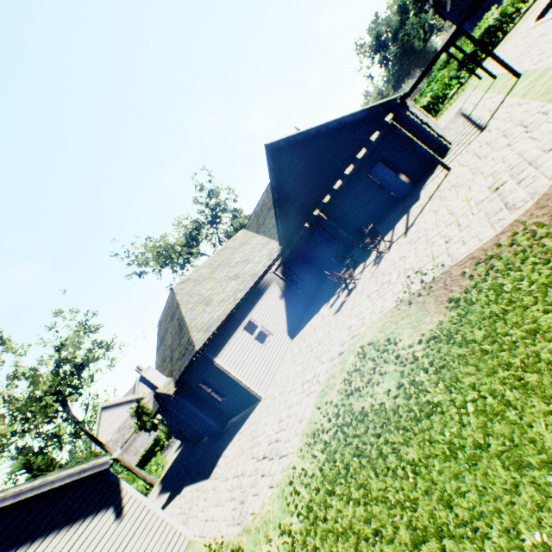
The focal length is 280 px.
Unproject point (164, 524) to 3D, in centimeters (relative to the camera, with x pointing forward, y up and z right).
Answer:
(812, -732, -328)

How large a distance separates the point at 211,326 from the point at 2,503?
779 centimetres

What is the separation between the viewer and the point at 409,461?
139 inches

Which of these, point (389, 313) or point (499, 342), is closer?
point (499, 342)

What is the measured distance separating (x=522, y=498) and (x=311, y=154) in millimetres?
15727

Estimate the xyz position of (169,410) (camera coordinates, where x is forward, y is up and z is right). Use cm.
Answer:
(1747, -854, -674)

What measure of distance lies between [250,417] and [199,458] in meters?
5.81

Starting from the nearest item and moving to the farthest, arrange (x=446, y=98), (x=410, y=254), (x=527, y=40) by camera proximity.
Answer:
(x=410, y=254) → (x=527, y=40) → (x=446, y=98)

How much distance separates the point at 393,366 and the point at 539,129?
22.2 feet

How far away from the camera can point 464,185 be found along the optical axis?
8375 mm

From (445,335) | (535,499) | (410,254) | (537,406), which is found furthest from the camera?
(410,254)

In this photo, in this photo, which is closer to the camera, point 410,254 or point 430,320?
point 430,320

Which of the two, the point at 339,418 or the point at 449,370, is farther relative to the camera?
the point at 339,418

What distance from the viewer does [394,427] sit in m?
4.23

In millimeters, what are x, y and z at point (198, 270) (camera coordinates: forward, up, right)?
(20281, 412, -5672)

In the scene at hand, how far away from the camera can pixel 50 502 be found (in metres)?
7.34

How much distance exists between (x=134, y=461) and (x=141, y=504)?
131ft

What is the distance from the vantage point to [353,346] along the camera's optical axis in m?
7.51

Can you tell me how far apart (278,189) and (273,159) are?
68.5 inches

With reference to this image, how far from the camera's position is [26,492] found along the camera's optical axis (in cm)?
692

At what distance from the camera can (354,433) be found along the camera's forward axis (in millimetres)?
4828

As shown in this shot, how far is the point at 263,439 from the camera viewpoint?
8578mm

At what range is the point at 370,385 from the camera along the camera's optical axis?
550cm
